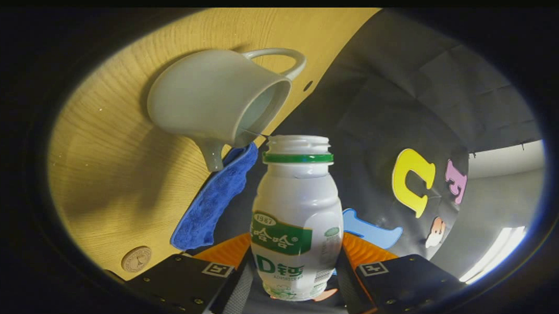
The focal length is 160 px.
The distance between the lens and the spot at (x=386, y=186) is 18.1 in.
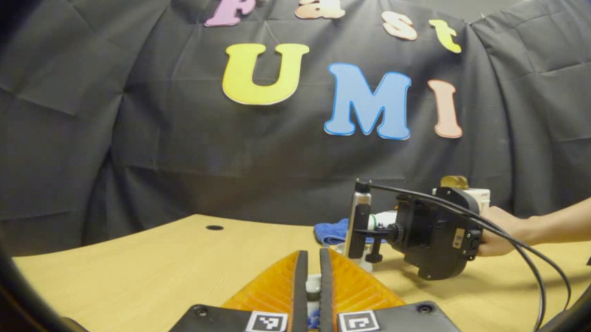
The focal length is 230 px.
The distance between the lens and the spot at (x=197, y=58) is 30.5 in.
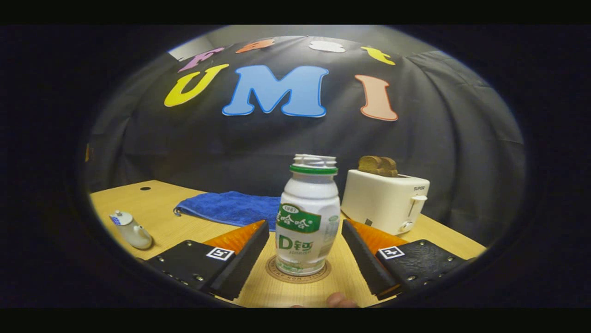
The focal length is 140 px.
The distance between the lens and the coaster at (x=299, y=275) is 5.3 in.
